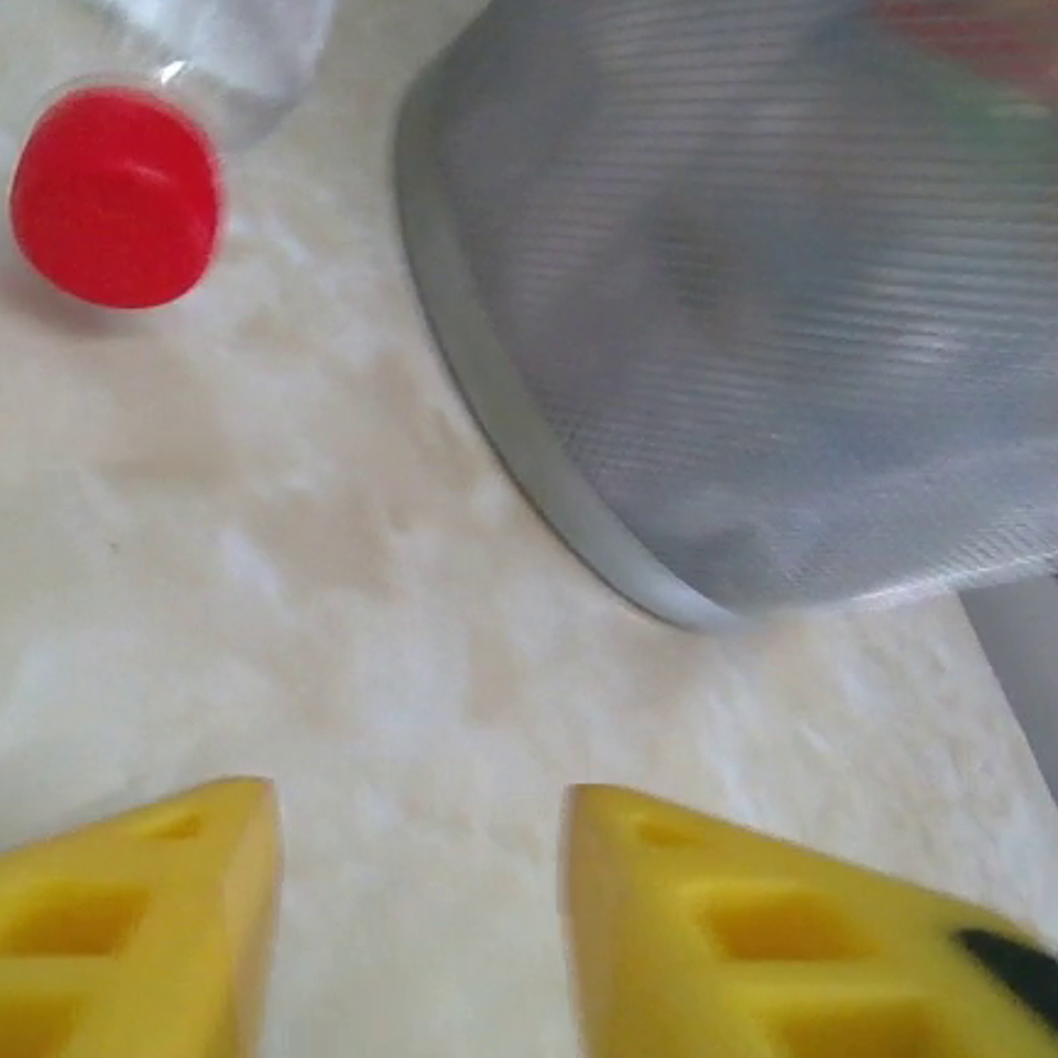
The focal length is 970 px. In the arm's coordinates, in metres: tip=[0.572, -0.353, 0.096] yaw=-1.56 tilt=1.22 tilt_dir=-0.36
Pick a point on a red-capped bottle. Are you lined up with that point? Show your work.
Red-capped bottle: at (172, 55)
Going straight down, the gripper lands at: (71, 921)
Offset right in the image ≈ -0.023 m (measured in the arm's xy plane; from this camera angle, the point appears right of the landing spot)
Offset up in the image ≈ 0.173 m
Image right, in the arm's axes = (cos(yaw), sin(yaw)) = (cos(-1.56), sin(-1.56)) = (0.011, -1.000)
Image up, in the arm's axes = (-sin(yaw), cos(yaw)) = (1.000, 0.011)
Move = offset right × image right + offset up × image up = -0.023 × (0.011, -1.000) + 0.173 × (1.000, 0.011) = (0.173, 0.025) m
Target = tip + move = (0.572, -0.353) + (0.173, 0.025) = (0.745, -0.328) m
Distance to move = √(0.173² + 0.025²) = 0.175 m
Lined up (within 0.02 m)? 0.175 ≥ 0.02, so no
